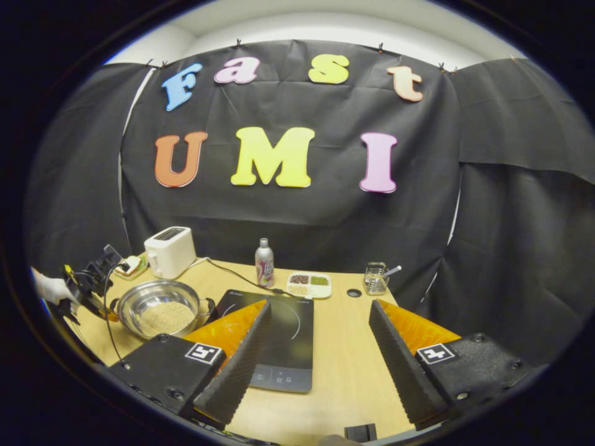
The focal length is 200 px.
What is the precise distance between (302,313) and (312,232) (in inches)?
16.96

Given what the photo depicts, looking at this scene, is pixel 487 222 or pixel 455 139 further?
pixel 455 139

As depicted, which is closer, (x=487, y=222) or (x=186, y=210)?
(x=487, y=222)

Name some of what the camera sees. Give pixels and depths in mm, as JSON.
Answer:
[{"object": "induction cooktop", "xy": [287, 337], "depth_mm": 384}, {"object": "bench", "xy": [342, 372], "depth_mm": 305}]

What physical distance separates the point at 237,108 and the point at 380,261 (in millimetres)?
1057

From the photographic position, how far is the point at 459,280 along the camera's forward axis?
65.7 centimetres

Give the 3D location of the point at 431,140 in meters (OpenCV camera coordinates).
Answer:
(0.601, -0.444, 0.689)

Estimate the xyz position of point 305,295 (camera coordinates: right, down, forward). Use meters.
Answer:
(0.023, 0.269, 0.616)

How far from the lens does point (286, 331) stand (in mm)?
404

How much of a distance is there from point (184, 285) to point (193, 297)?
0.207ft

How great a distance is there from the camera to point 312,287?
0.664 meters

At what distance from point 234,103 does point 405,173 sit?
868mm

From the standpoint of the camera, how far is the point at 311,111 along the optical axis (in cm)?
73.7

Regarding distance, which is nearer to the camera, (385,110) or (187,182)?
(385,110)

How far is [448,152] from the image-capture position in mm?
681

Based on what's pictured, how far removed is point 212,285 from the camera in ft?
2.143

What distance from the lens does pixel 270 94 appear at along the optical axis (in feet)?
2.397

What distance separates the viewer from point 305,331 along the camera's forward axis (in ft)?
1.338
